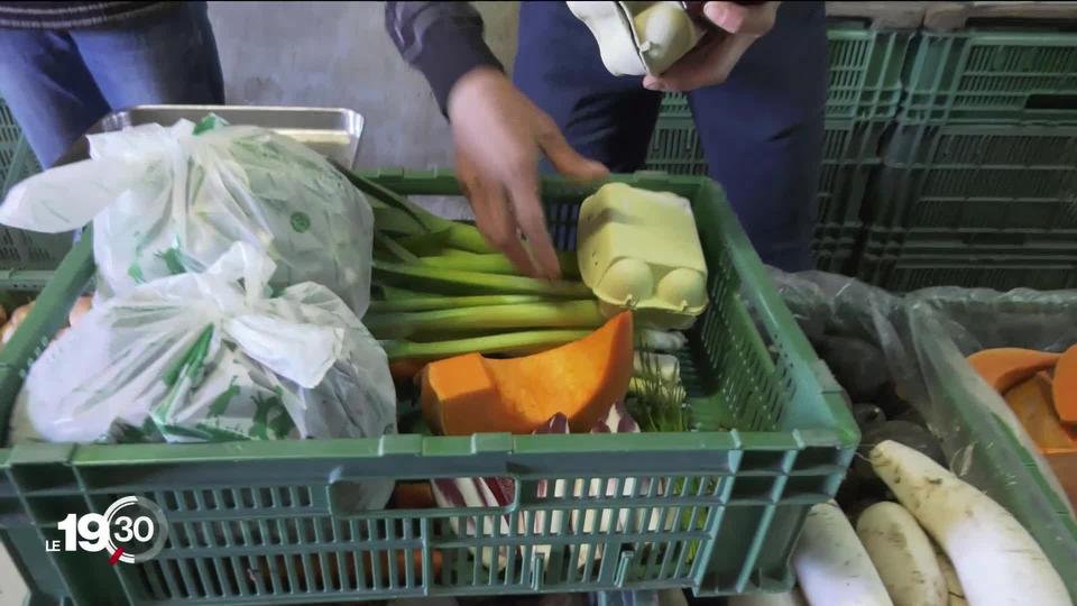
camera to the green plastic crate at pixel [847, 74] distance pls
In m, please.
1.82
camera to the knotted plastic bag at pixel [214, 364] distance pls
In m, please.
1.11
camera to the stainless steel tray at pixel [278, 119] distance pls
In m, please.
1.68
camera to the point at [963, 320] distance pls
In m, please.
1.53
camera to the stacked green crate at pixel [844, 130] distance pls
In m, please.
1.87
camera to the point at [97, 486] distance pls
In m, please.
1.09
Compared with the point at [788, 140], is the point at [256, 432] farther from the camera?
No
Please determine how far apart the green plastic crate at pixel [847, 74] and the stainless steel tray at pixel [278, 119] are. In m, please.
0.77
